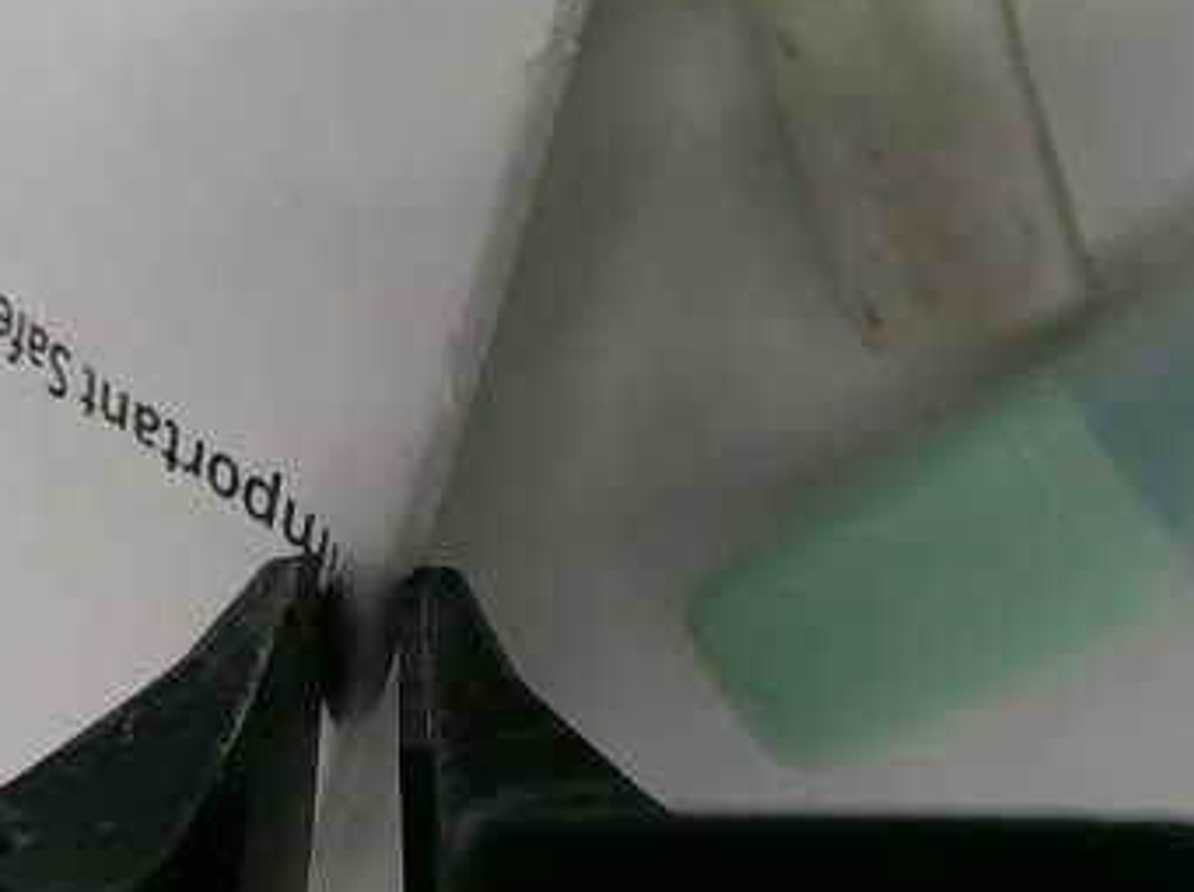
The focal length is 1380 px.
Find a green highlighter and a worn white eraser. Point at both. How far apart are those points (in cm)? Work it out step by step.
Green highlighter: pixel (1143, 435), depth ~ 11.3 cm
Worn white eraser: pixel (894, 82), depth ~ 12.3 cm
Offset across the image ~ 3.6 cm
Depth offset = 12.3 - 11.3 = 1.0 cm
Distance = sqrt(offset across the image**2 + depth offset**2) = sqrt(3.6**2 + 1.0**2) = 3.7 cm
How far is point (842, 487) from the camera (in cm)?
14.4
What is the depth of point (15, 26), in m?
0.189
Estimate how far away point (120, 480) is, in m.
0.194
